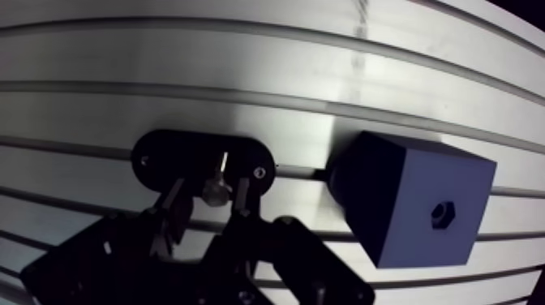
What's the depth of the surface at <312, 152> in this frame?
a. 0.225 meters
b. 0.330 meters
a.
camera to the surface at <242, 27> distance pls
a. 0.207 meters
b. 0.354 meters
a.
I wonder if the surface at <401, 229> is further away from the camera than the surface at <272, 126>.
a. Yes
b. No
b.
depth from camera for the surface at <102, 99>
a. 0.309 meters
b. 0.461 meters
c. 0.207 meters
c.
What's the range from the camera to the surface at <240, 41>?
a. 0.121 meters
b. 0.204 meters
b.
I need to know if the surface at <9, 236> is closer than 0.1 meters to the camera.
a. Yes
b. No
b.
